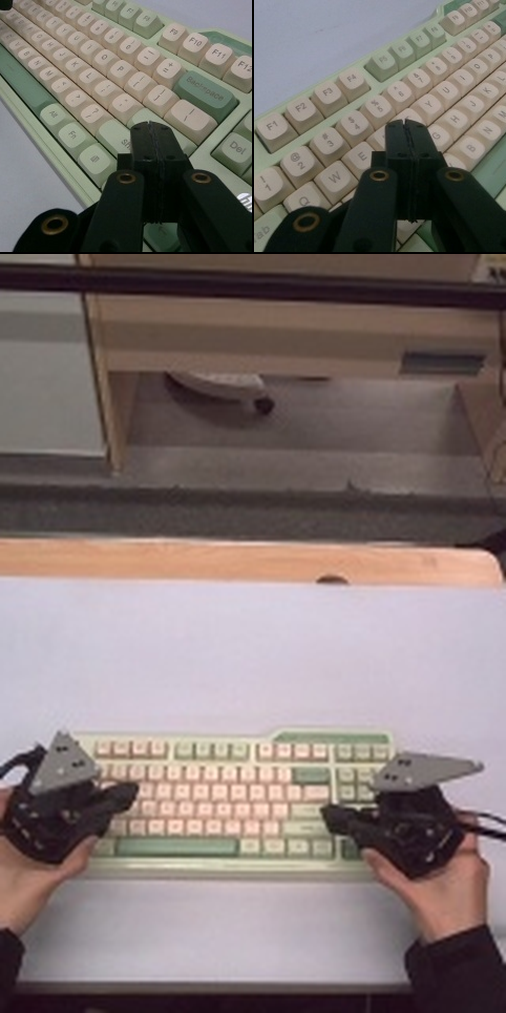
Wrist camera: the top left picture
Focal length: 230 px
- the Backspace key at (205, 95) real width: 0.7 inches
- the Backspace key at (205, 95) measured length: 1.4 inches
